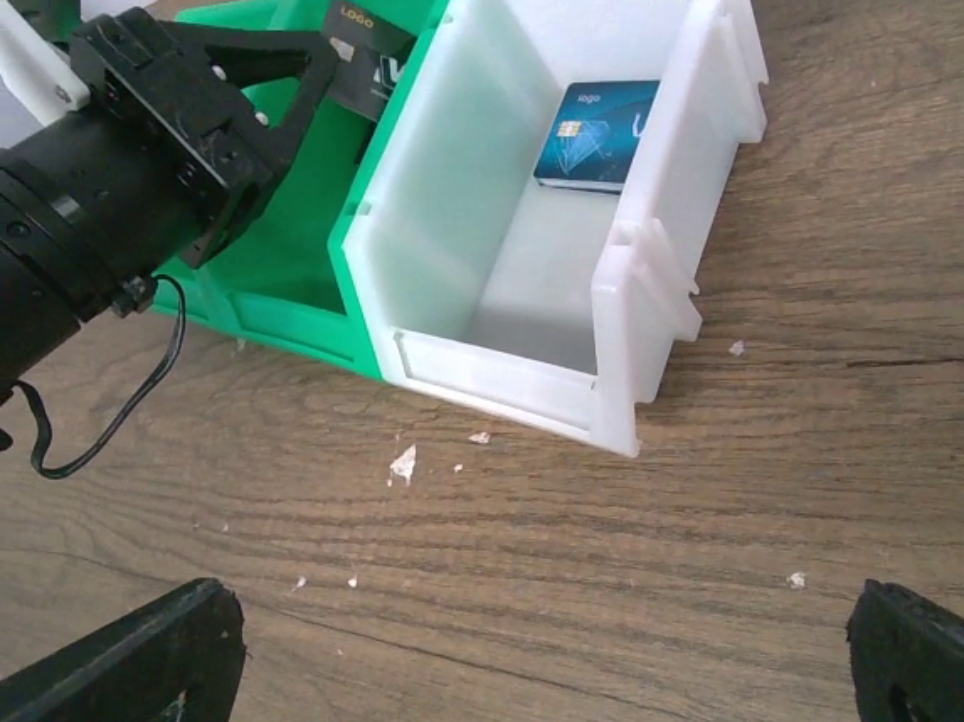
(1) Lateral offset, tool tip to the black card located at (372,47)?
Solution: 0.080 metres left.
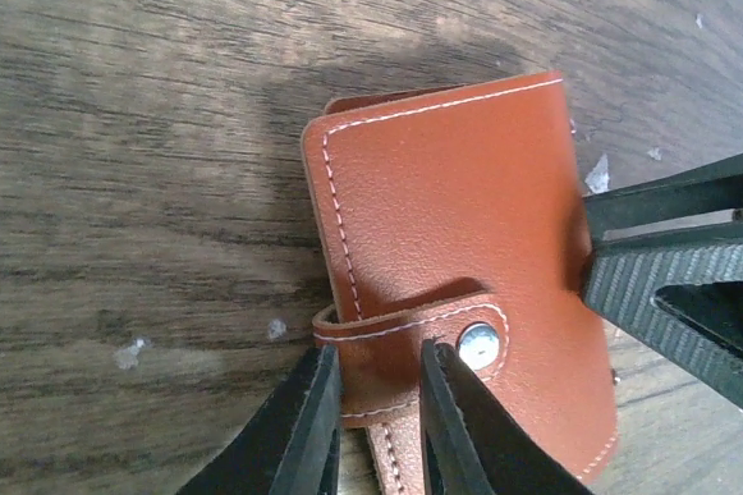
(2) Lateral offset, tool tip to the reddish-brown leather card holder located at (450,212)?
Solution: 0.015 metres right.
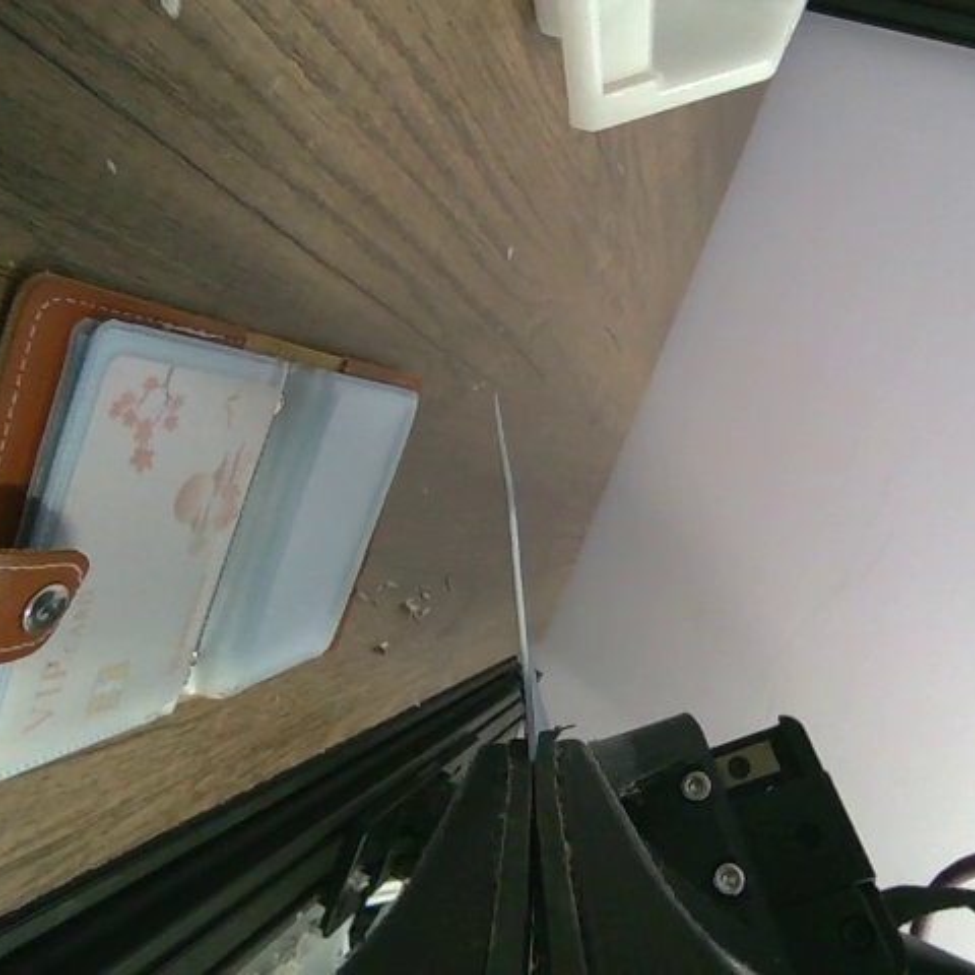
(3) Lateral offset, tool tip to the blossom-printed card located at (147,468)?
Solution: 0.078 metres left.
